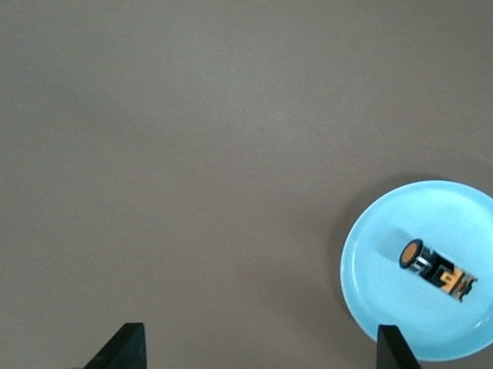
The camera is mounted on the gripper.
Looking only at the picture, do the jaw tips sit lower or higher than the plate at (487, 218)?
lower

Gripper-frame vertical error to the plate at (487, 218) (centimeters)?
2.1 cm up

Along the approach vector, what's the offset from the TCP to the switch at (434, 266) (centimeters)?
approx. 21.6 cm

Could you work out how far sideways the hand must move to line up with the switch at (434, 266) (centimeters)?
15.4 cm right

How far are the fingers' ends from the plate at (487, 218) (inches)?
approx. 12.6 in

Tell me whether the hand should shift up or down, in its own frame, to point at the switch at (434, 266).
down

